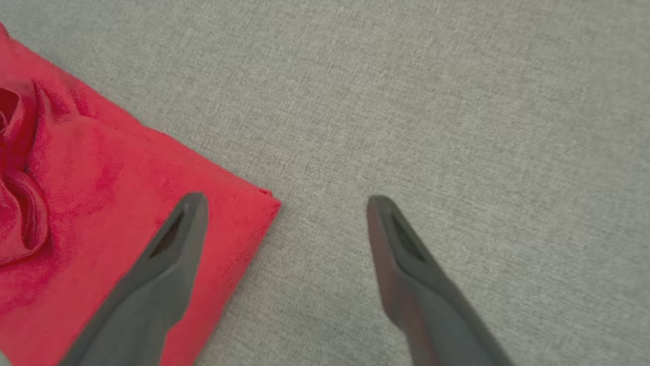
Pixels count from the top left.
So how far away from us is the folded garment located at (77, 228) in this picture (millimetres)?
205 mm
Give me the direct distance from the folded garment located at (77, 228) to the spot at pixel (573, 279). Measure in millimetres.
251 mm
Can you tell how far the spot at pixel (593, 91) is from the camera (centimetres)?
22.5 cm
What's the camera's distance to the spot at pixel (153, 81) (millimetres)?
244 mm
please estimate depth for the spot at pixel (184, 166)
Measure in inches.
8.5 in
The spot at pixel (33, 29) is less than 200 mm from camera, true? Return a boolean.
false
